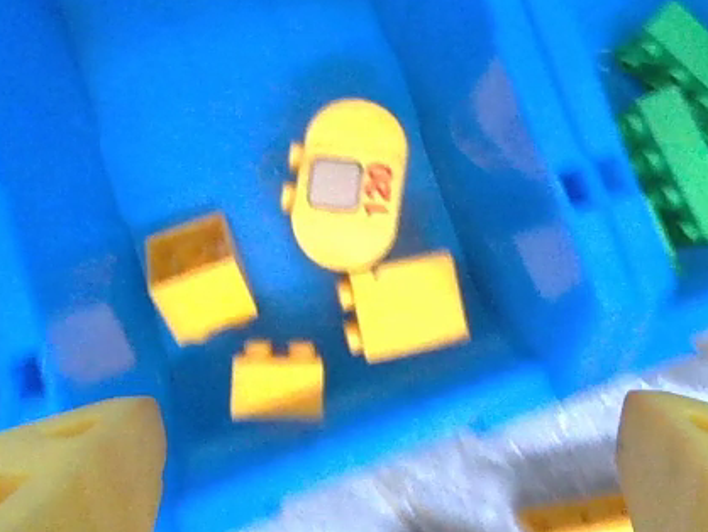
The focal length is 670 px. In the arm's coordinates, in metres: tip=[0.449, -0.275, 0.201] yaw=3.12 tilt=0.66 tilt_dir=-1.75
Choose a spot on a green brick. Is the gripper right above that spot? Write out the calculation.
Green brick: at (673, 53)
Where the gripper would land: (334, 358)
Offset right in the image: about 0.134 m
Offset up in the image: about 0.121 m
Image right, in the arm's axes = (cos(yaw), sin(yaw)) = (cos(3.12), sin(3.12)) = (-1.000, 0.022)
Image up, in the arm's axes = (-sin(yaw), cos(yaw)) = (-0.022, -1.000)
Move = offset right * image right + offset up * image up = 0.134 * (-1.000, 0.022) + 0.121 * (-0.022, -1.000) = (-0.137, -0.118) m
Target = tip + move = (0.449, -0.275) + (-0.137, -0.118) = (0.312, -0.393) m
Distance to move = sqrt((-0.137)^2 + (-0.118)^2) = 0.181 m
Lined up (within 0.02 m)? 0.181 >= 0.02, so no
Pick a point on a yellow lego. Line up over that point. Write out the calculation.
Yellow lego: at (199, 290)
Where the gripper would land: (334, 358)
Offset right in the image: about -0.050 m
Offset up in the image: about 0.025 m
Image right, in the arm's axes = (cos(yaw), sin(yaw)) = (cos(3.12), sin(3.12)) = (-1.000, 0.022)
Image up, in the arm's axes = (-sin(yaw), cos(yaw)) = (-0.022, -1.000)
Move = offset right * image right + offset up * image up = -0.050 * (-1.000, 0.022) + 0.025 * (-0.022, -1.000) = (0.049, -0.026) m
Target = tip + move = (0.449, -0.275) + (0.049, -0.026) = (0.498, -0.301) m
Distance to move = sqrt(0.049^2 + (-0.026)^2) = 0.055 m
Already lined up (within 0.02 m)? 0.055 >= 0.02, so no
